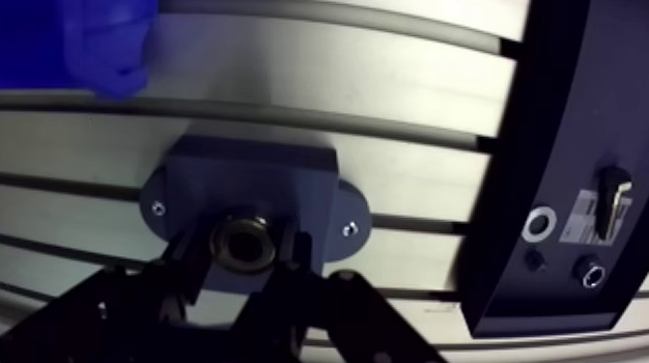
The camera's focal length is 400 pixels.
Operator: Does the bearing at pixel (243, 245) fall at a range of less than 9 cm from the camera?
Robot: Nope
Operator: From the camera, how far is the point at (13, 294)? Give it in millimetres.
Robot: 235 mm
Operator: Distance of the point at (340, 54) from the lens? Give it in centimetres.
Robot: 16.8 cm
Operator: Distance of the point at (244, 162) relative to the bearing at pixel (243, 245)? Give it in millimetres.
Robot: 38 mm
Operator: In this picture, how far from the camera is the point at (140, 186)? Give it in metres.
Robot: 0.194 m
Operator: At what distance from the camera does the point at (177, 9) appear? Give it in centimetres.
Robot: 16.1 cm
